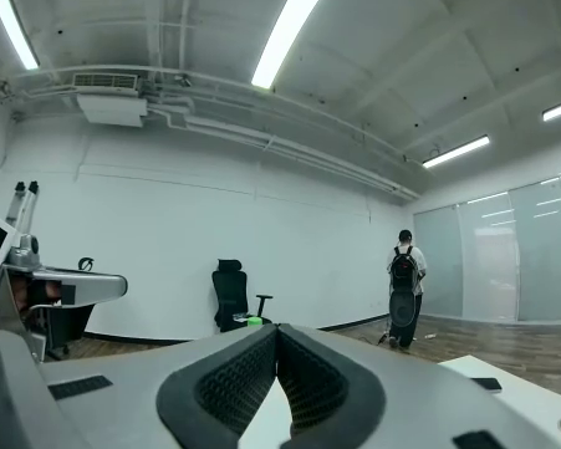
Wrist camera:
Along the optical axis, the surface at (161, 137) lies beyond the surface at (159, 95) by 0.47 meters.
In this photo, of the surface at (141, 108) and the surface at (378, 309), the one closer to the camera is the surface at (141, 108).
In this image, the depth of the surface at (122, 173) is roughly 2.02 meters.
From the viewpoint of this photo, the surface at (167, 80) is 1.86 meters away.
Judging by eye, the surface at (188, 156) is 2.42 meters from the camera.
